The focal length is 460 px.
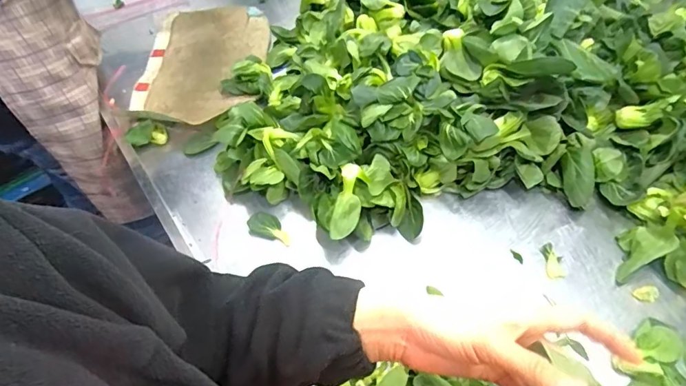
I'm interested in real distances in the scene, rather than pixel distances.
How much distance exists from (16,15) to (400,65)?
1.870 ft

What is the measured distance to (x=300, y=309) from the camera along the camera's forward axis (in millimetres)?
353

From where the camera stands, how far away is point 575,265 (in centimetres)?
63.2

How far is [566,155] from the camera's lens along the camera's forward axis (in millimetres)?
656

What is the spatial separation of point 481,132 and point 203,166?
44.5 cm

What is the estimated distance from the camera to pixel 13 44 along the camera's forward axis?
0.694 meters

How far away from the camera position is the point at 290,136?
0.707 meters

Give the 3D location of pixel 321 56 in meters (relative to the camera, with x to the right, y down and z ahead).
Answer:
(-0.039, -0.247, 0.833)

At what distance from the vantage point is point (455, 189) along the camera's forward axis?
0.702m

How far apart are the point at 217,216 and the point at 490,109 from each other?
43.9cm

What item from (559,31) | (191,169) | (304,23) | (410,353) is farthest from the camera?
(304,23)

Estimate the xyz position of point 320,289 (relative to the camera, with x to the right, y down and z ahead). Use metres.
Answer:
(-0.018, 0.076, 0.363)

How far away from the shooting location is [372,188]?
25.84 inches

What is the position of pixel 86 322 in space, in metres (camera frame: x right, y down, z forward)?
(-0.116, 0.059, 0.208)

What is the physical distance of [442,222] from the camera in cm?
69.9

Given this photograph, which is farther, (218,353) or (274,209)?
(274,209)

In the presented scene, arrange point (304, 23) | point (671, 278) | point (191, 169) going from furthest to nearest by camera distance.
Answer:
1. point (304, 23)
2. point (191, 169)
3. point (671, 278)

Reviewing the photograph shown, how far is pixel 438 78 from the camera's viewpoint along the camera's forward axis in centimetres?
68.1

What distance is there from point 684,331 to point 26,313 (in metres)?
0.693

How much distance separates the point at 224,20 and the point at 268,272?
2.527 feet

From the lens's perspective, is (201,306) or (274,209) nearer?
(201,306)

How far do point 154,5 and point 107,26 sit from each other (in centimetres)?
11.1

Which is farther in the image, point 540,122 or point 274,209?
point 274,209
